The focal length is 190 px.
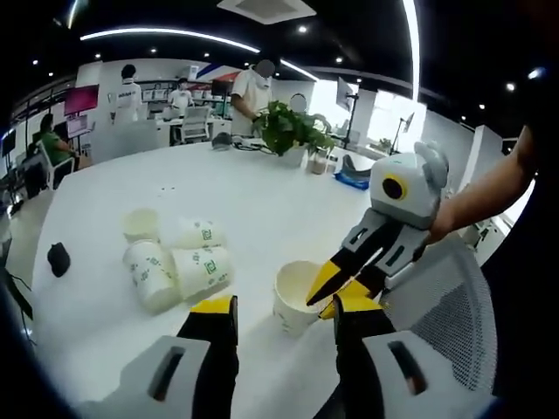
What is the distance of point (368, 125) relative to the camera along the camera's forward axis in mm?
4729

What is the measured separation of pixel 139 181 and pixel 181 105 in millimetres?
3624

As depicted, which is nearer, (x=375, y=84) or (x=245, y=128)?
(x=245, y=128)

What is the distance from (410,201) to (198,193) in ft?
1.688

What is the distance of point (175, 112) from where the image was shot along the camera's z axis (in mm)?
2986

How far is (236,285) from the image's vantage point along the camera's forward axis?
0.271 meters

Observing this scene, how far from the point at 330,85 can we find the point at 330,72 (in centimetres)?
59.3

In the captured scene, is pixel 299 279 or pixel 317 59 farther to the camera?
pixel 317 59

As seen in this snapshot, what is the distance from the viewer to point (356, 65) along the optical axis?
3562mm

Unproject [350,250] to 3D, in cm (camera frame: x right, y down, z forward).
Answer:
(7.0, 4.3, 18.3)

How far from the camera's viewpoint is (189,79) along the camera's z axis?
11.854 feet

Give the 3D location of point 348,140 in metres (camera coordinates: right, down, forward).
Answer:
(0.784, -0.834, 2.057)

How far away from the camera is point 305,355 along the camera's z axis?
7.32 inches

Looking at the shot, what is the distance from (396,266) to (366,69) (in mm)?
5447

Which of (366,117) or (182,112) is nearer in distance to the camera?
(182,112)

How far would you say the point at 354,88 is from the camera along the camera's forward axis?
14.827 feet

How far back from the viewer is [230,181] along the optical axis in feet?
2.023

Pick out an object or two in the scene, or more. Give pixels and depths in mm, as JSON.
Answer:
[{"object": "tabletop", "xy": [262, 196], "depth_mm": 550}]
